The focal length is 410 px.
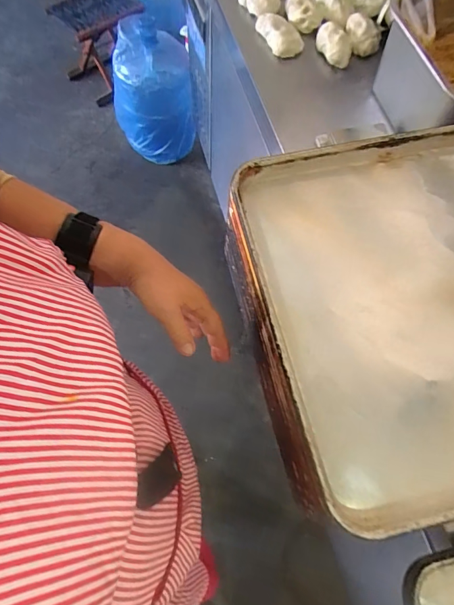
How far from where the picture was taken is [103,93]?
5.664 ft

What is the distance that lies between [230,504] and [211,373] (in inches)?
15.36

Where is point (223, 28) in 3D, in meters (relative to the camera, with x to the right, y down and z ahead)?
(-0.008, -0.572, 0.852)

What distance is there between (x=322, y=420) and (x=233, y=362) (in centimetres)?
94.2

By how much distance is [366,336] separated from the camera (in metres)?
0.429

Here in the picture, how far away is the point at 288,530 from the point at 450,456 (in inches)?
35.89

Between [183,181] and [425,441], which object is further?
[183,181]

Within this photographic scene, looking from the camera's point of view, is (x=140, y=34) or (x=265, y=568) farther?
(x=140, y=34)

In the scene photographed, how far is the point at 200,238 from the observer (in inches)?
64.02

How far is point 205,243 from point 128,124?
51.3cm

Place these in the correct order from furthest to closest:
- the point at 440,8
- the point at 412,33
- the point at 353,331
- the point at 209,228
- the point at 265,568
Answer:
the point at 209,228, the point at 265,568, the point at 440,8, the point at 412,33, the point at 353,331

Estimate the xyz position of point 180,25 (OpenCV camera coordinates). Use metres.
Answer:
(-0.167, -1.000, 1.478)

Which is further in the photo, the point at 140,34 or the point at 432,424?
the point at 140,34

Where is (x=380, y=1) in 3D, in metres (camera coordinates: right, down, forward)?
(0.312, -0.615, 0.834)

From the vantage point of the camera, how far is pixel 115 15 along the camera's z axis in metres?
1.459

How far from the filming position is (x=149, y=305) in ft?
1.357

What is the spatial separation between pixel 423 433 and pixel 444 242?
0.221m

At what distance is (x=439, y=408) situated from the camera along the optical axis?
16.13 inches

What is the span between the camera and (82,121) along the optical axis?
1725 millimetres

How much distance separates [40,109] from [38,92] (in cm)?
8.1

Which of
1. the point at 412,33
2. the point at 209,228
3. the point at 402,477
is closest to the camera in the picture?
the point at 402,477

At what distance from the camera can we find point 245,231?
0.447m

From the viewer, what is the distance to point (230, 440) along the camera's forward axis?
49.97 inches
